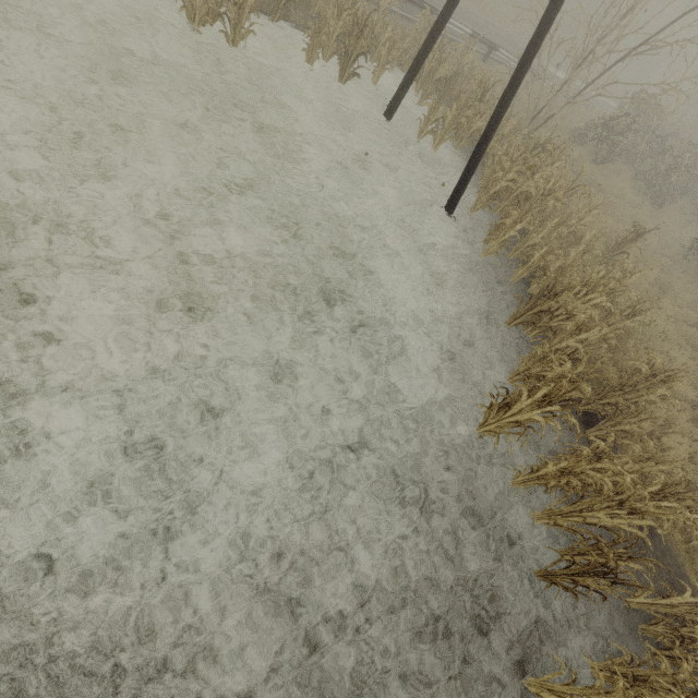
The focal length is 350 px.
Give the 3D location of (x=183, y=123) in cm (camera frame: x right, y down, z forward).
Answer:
(-325, -442, 686)

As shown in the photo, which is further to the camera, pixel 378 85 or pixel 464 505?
pixel 378 85

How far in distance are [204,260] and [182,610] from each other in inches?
179

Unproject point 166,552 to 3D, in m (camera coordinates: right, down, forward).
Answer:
(-1.87, 2.09, 3.58)

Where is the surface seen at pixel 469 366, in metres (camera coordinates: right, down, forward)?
(2.36, 0.35, 6.82)

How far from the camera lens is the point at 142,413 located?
4.11 metres

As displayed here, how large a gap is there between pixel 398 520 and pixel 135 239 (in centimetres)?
555

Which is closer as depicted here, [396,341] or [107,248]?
[107,248]

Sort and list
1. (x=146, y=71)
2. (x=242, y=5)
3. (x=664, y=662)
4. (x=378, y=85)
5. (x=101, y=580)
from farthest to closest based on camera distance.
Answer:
(x=378, y=85), (x=242, y=5), (x=146, y=71), (x=664, y=662), (x=101, y=580)

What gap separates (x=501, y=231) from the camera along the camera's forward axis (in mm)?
8453

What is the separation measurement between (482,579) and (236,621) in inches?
130

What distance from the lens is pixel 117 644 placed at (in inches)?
123

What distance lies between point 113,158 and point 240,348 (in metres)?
3.96

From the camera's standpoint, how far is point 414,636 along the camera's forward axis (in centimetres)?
414

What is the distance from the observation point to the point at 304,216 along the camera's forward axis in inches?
276

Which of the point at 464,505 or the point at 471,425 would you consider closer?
the point at 464,505

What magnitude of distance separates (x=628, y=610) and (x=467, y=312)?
18.8ft

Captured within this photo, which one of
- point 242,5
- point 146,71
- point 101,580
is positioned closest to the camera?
point 101,580

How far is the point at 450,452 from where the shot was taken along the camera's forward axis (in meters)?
5.66

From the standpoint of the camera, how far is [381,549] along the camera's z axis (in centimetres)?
447

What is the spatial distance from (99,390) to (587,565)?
6365mm

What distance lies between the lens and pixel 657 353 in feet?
32.0

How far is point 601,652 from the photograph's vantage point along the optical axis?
5.05 m
